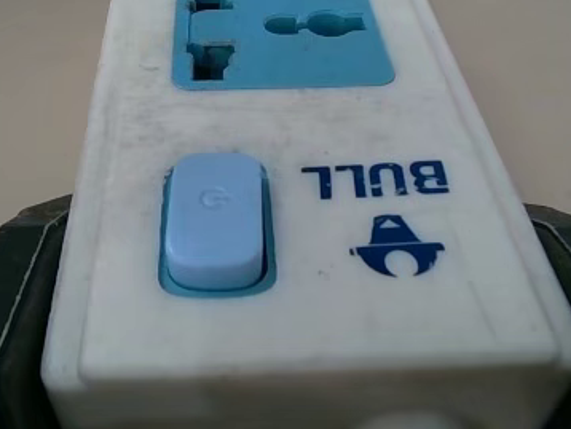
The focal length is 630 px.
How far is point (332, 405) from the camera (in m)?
0.063
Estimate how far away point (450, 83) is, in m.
0.088
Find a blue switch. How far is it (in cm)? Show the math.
Pixel: (216, 220)
Edge pixels: (215, 153), (215, 292)
Size in the image = 292 - 153 = 139 px
Physical size: about 1.6 cm
Distance from the camera = focal length * physical size / size in the image = 630 * 1.6 / 139 = 7.3 cm
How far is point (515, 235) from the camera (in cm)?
6.9
